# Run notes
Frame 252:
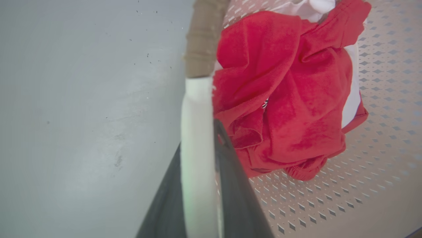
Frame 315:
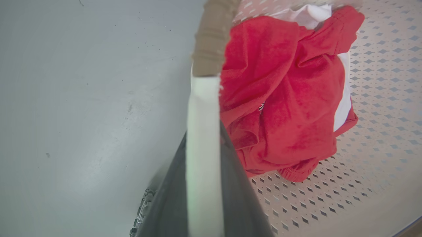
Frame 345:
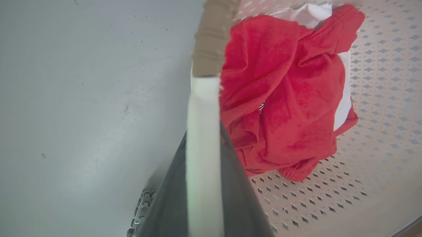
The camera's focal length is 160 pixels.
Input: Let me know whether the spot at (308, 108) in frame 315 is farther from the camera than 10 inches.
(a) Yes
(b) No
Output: (b)
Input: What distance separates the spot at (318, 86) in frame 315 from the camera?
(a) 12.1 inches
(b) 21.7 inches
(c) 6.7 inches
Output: (c)
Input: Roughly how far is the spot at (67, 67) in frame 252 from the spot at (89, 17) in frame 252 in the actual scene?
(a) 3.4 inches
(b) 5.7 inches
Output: (a)
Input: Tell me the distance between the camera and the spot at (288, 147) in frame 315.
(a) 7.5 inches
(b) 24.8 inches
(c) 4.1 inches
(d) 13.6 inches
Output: (a)
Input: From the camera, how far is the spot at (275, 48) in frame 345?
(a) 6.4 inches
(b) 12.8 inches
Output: (a)
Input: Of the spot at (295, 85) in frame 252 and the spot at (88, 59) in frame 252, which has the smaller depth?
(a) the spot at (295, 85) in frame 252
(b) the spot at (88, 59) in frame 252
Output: (a)
